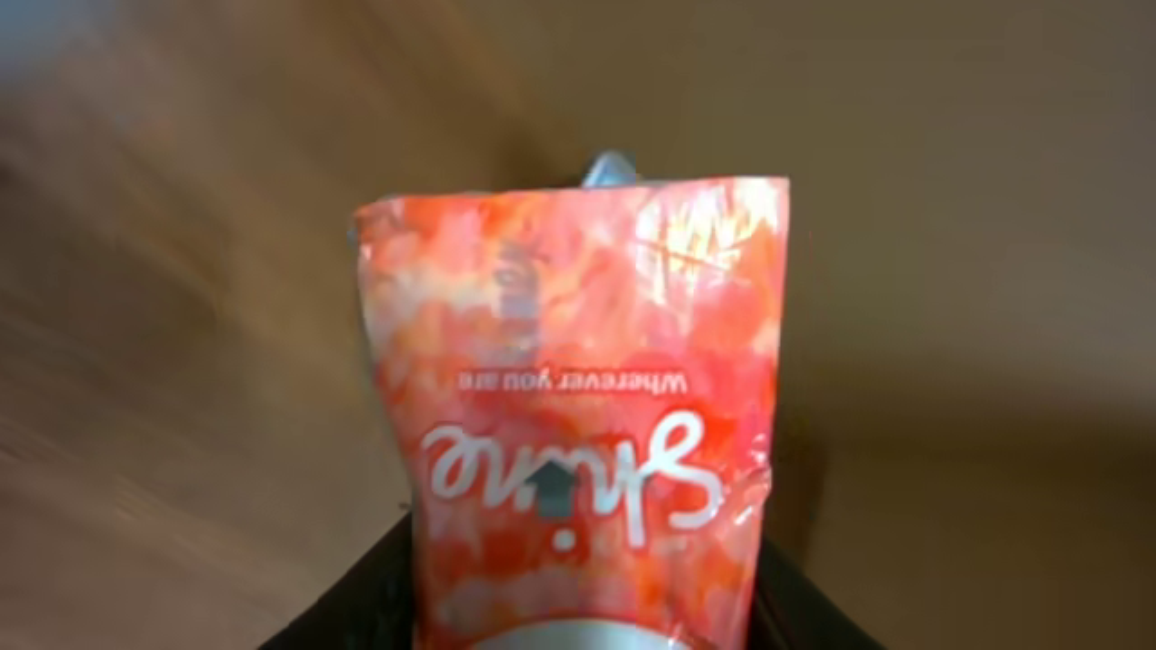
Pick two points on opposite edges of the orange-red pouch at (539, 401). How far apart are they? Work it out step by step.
Physical span ≈ 4.7 cm
Endpoints: (385, 401), (775, 401)
Span in pixels = 775 − 385 = 390 px
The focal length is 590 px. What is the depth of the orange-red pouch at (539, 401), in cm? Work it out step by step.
Depth = focal length × physical span / span in pixels = 590 × 4.7 / 390 = 7.1 cm
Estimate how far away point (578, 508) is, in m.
0.066
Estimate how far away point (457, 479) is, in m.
0.068
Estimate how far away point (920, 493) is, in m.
1.006
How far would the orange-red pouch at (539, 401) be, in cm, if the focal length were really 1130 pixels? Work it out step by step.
Depth = focal length × physical span / span in pixels = 1130 × 4.7 / 390 = 13.6 cm
